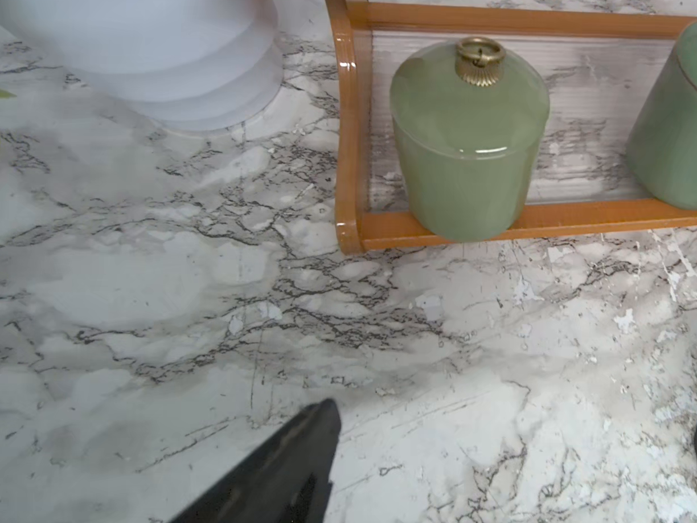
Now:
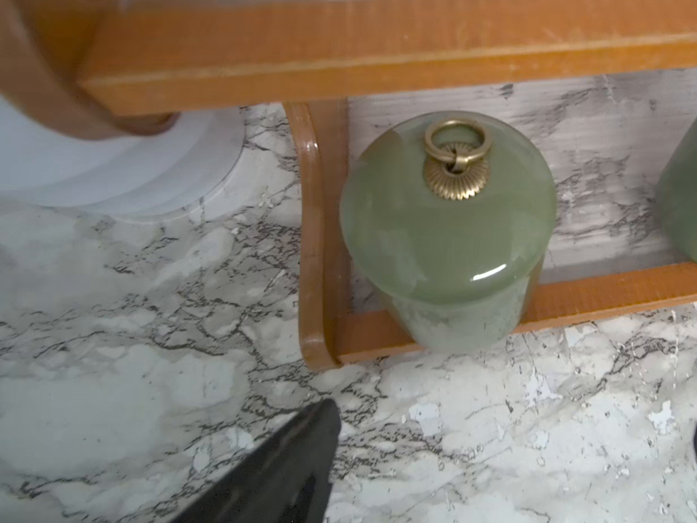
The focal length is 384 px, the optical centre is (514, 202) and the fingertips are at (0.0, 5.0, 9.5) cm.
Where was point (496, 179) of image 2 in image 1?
[505, 81]
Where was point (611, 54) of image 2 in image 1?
out of view
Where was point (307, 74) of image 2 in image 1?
out of view
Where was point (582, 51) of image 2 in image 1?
out of view
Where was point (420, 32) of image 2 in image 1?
out of view
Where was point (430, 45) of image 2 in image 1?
out of view
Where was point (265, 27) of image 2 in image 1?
out of view
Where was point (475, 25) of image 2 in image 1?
out of view
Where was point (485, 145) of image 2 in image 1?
[500, 53]
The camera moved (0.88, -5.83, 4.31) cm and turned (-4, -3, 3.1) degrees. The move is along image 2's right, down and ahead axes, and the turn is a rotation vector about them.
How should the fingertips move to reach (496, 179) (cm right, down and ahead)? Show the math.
In image 1: (505, 81)
Lens distortion: small
Without the rotation = (505, 81) rotated by (4, 3, -3.1) degrees = (518, 51)
Parallax in y = 51 − 179 = -128 px
Pixels from centre = 51 − 202 = -151 px
Depth = (focal length × move down − pixels from centre × move ahead) ÷ parallax = (384 × (-5.83) − (-151) × 4.31) ÷ (-128) = (-2238.72 − (-650.81)) ÷ (-128) = -1587.91 ÷ (-128) = 12.4 cm
Right of the camera = (x − centre x) × depth ÷ focal length = (496 − 514) × 12.4 ÷ 384 = -0.6 cm
Down from the camera = (y − centre y) × depth ÷ focal length = (179 − 202) × 12.4 ÷ 384 = -0.7 cm
From the fingertips = (right, down, depth) − fingertips = (-0.6, -0.7, 12.4) − (0.0, 5.0, 9.5) = (-0.6, -5.7, 2.9) cm
Would the fingertips close on that exact spot? no
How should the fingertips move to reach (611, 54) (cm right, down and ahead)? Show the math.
In image 1: out of view, so can't triangulate
Depth ≈ 8.7 cm
Right of the camera ≈ 2.2 cm
Down from the camera ≈ -3.1 cm
From the fingertips = (right, down, depth) − fingertips = (2.2, -3.1, 8.7) − (0.0, 5.0, 9.5) = (2.2, -8.1, -0.8) cm
Would the fingertips close on that exact spot? no
